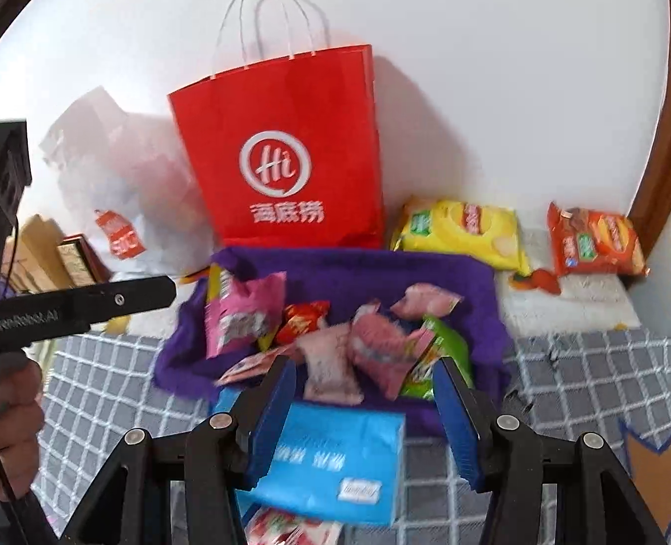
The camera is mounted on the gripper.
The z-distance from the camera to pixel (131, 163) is thirteen inches.
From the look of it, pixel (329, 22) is eleven inches from the camera.
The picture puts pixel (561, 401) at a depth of nine inches.
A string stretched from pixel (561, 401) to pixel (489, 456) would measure ten inches.
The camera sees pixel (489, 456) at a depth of two inches.
